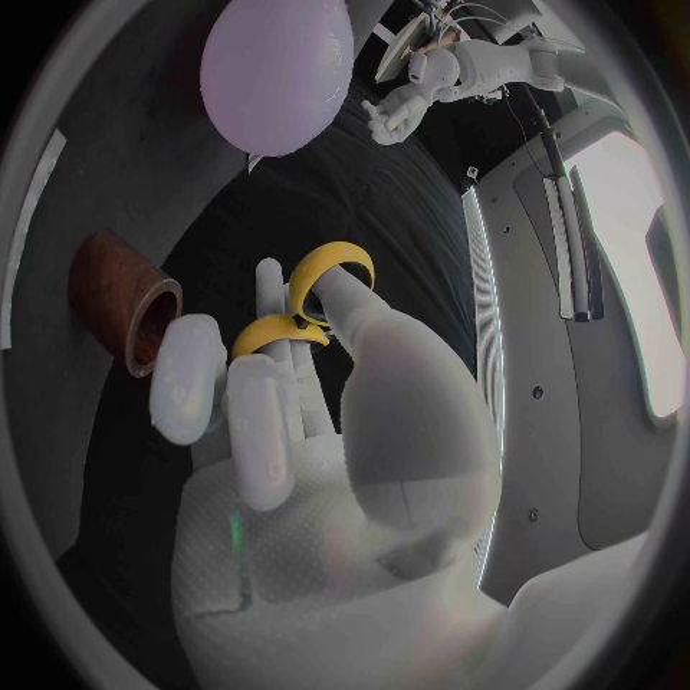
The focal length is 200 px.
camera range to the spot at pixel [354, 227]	35.3 inches
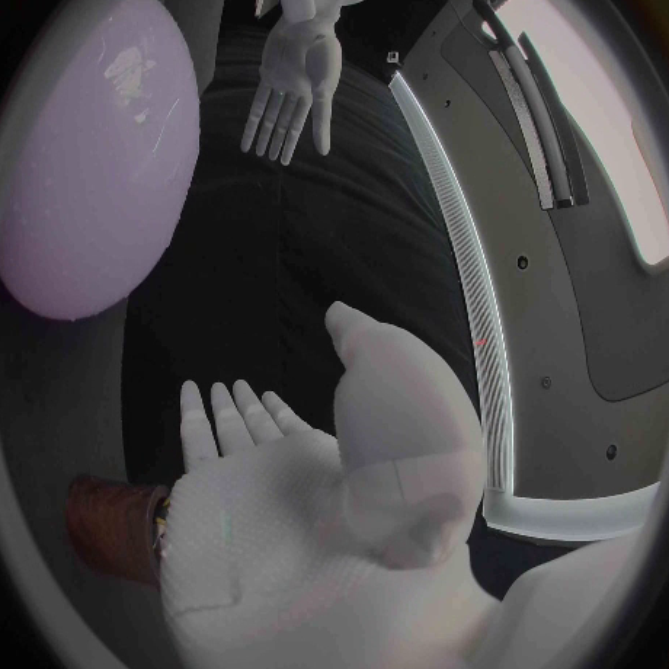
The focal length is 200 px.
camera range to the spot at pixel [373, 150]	44.5 inches
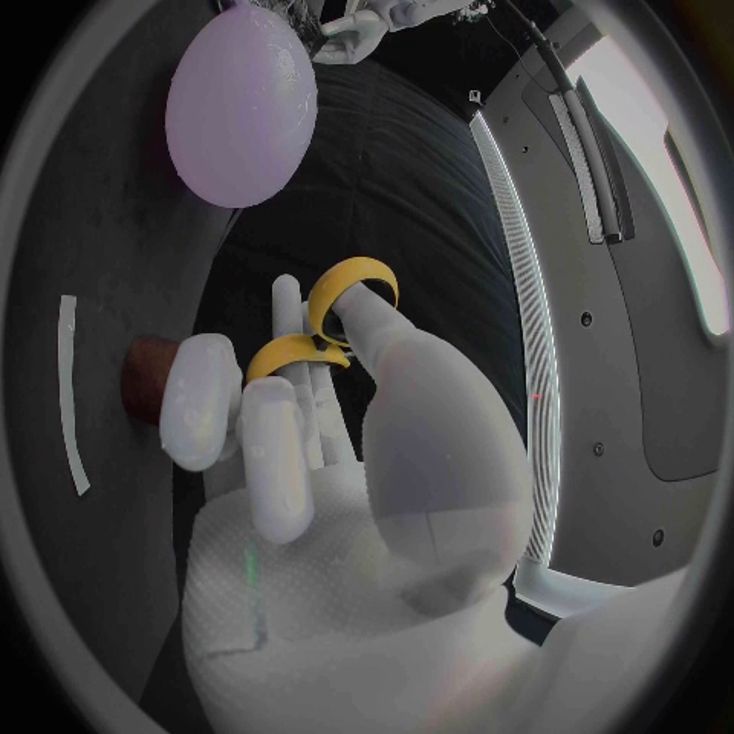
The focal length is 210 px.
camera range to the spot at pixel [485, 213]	52.6 inches
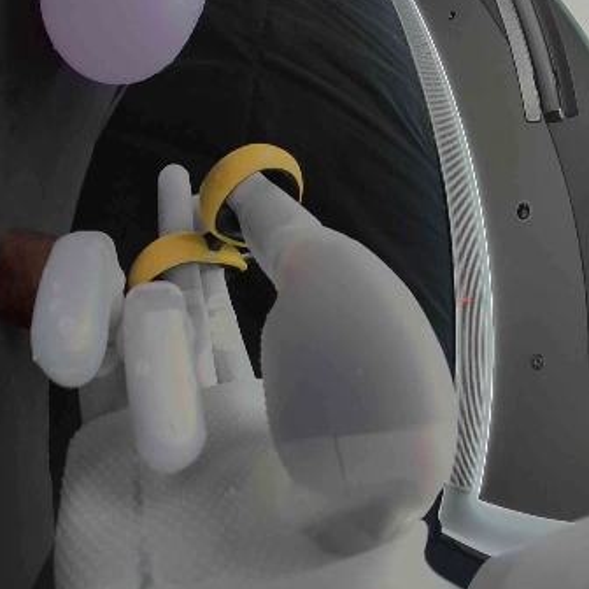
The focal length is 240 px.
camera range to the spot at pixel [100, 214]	19.3 inches
